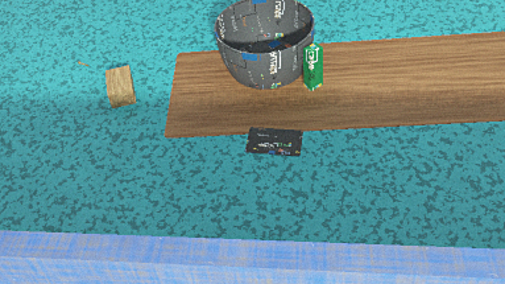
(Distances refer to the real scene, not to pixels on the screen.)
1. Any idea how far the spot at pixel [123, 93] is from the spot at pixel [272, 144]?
0.27 m
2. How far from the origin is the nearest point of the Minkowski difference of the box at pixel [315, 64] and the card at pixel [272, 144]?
0.09 m
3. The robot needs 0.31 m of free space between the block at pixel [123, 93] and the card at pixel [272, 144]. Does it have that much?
no
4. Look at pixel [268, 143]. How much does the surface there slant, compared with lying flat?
0°
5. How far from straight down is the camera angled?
42°
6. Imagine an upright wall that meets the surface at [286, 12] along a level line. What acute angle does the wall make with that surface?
6°
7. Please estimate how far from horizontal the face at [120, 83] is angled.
1°
